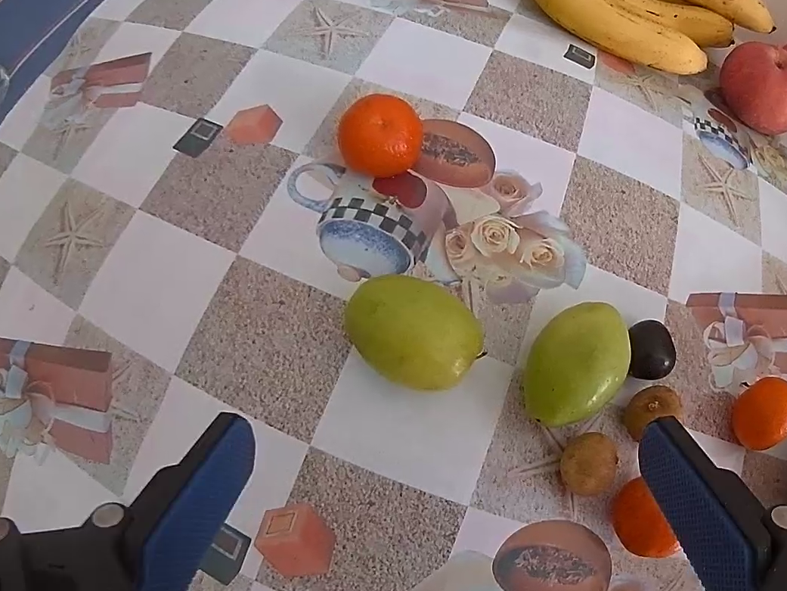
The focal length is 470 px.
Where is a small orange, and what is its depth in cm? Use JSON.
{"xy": [382, 128], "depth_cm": 19.2}
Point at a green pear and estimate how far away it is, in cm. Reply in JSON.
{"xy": [579, 356], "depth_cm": 15.9}
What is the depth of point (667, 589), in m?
0.155
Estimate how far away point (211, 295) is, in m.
0.184
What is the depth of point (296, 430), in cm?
16.8
